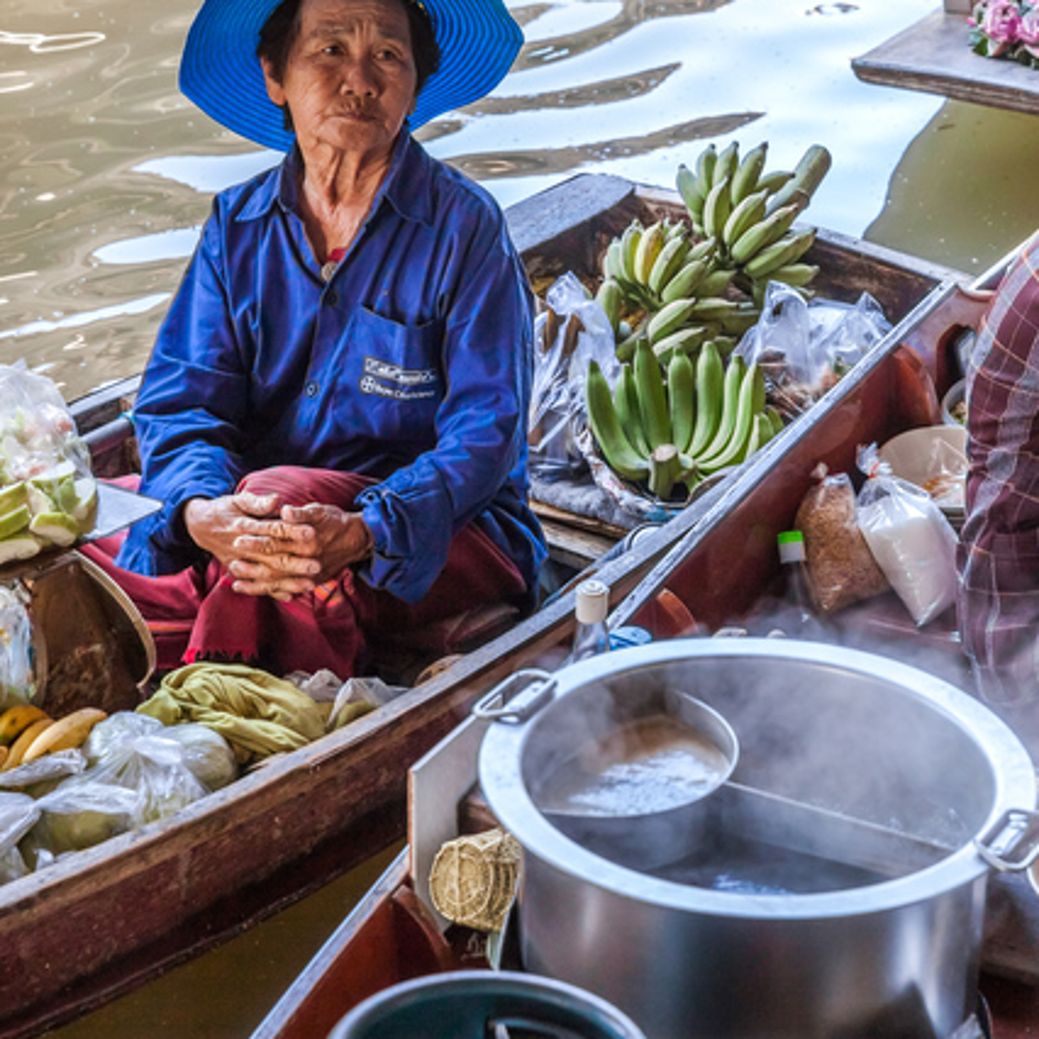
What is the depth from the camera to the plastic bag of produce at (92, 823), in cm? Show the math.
Opposite edges: (31, 834), (139, 799)
Real span parallel to the image plane ≈ 19.2 cm
Span in pixels = √((139 - 31)² + (834 - 799)²) = 114 px
Focal length ≈ 1520 px
Depth = focal length × real span / span in pixels = 1520 × 19.2 / 114 = 256.0 cm
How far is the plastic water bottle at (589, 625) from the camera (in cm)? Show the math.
Opposite edges: (596, 578), (588, 658)
Real span parallel to the image plane ≈ 11.0 cm
Span in pixels = √((596 - 588)² + (658 - 578)²) = 80 px
Depth = focal length × real span / span in pixels = 1520 × 11.0 / 80 = 209.0 cm
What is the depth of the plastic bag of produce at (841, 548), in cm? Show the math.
Opposite edges: (815, 467), (863, 602)
Real span parallel to the image plane ≈ 28.6 cm
Span in pixels = √((863 - 815)² + (602 - 467)²) = 143 px
Depth = focal length × real span / span in pixels = 1520 × 28.6 / 143 = 304.0 cm
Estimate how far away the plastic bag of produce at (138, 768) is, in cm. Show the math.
Opposite edges: (98, 724), (185, 807)
Real span parallel to the image plane ≈ 20.9 cm
Span in pixels = √((185 - 98)² + (807 - 724)²) = 120 px
Depth = focal length × real span / span in pixels = 1520 × 20.9 / 120 = 264.7 cm
